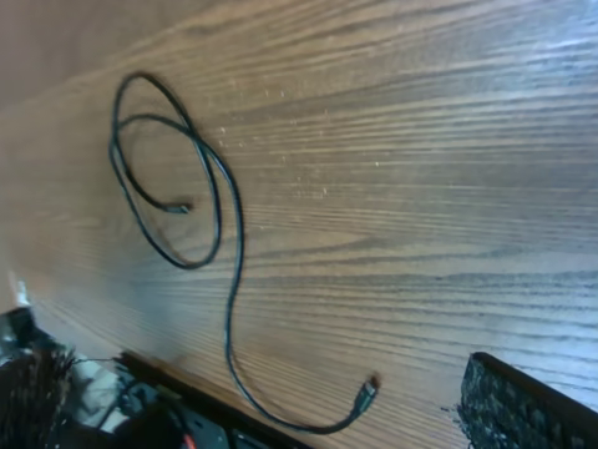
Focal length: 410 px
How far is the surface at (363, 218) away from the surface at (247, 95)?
11.9 cm

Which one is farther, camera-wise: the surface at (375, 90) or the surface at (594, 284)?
the surface at (375, 90)

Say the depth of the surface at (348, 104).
24.0 cm

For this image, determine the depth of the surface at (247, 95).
28.3 cm

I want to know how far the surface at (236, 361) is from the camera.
39.5 cm

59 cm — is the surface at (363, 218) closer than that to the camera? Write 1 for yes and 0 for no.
1

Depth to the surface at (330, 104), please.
24.6 cm

